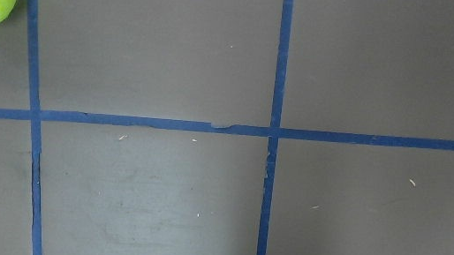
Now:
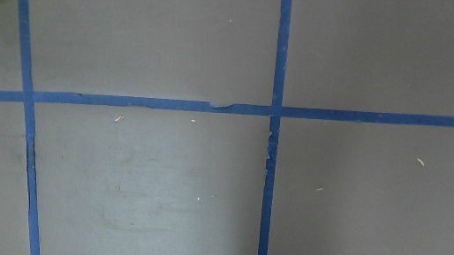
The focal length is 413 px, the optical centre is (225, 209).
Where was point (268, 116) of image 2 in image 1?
[266, 137]
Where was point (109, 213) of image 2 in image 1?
[111, 228]
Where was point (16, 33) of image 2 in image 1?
[25, 54]
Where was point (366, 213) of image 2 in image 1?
[360, 230]
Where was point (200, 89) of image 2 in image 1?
[201, 110]
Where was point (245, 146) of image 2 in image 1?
[244, 166]
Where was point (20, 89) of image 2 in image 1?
[27, 108]
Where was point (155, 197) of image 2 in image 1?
[156, 213]
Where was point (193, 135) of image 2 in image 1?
[194, 154]
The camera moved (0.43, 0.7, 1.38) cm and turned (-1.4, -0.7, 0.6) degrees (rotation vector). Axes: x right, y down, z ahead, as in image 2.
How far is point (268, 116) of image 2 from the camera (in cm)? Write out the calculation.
Same point in image 1: (266, 137)
Lens distortion: small
With the camera's turn undone = (266, 137) rotated by (1.4, 0.7, -0.6) degrees = (270, 126)
Disparity in y = 126 − 116 = 10 px
Pixels from centre = 126 − 209 = -83 px
Depth = (focal length × move down − pixels from centre × move ahead) ÷ disparity = (413 × 0.7 − (-83) × 1.38) ÷ 10 = (289.1 − (-114.54)) ÷ 10 = 403.64 ÷ 10 = 40.4 cm
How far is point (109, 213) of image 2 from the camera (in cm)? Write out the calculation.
Same point in image 1: (111, 228)
Lens distortion: small
With the camera's turn undone = (111, 228) rotated by (1.4, 0.7, -0.6) degrees = (117, 219)
Disparity in x = 117 − 109 = 8 px, too small to triangulate
Depth ≈ 42.4 cm
